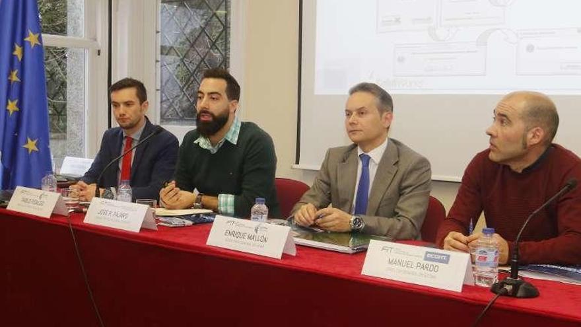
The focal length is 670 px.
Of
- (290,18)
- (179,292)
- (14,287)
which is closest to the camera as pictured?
(179,292)

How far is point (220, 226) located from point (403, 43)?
2.08 m

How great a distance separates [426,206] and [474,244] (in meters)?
0.70

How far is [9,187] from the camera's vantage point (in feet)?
13.3

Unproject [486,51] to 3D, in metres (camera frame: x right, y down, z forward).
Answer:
(1.02, -0.58, 3.51)

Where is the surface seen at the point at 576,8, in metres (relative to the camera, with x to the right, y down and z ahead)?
(1.38, -0.74, 3.24)

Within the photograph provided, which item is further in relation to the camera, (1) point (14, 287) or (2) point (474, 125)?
(2) point (474, 125)

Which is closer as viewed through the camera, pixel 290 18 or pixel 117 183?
pixel 117 183

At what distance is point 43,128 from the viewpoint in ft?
13.6

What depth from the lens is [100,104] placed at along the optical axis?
519 cm

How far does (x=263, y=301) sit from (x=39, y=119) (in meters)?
2.74

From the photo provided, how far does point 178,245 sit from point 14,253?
896mm

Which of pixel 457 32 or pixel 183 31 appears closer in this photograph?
pixel 457 32

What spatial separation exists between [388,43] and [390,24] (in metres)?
0.11

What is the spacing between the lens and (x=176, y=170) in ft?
10.8

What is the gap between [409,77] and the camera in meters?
3.79

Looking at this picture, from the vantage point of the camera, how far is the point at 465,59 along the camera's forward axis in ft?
11.8

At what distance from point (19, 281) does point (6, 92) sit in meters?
1.83

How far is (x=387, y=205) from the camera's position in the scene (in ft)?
8.82

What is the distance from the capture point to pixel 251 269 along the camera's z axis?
1.93 meters

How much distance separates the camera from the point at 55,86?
16.4 feet

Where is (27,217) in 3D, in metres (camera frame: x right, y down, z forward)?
(-1.01, 0.21, 2.58)

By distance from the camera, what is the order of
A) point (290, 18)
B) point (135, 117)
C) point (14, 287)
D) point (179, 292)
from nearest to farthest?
point (179, 292), point (14, 287), point (135, 117), point (290, 18)
